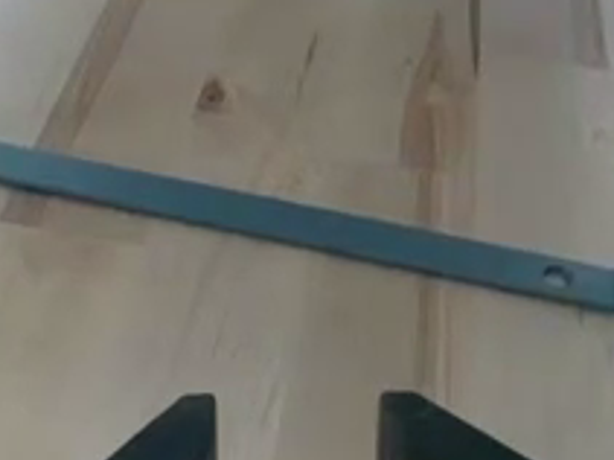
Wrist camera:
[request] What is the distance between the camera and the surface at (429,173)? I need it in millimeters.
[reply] 287 millimeters
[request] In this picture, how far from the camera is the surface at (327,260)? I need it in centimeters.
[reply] 25.9 centimeters
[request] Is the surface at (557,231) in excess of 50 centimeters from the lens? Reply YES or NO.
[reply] NO
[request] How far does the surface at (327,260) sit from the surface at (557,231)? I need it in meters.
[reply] 0.067 meters
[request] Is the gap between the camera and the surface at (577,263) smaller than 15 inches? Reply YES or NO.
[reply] YES
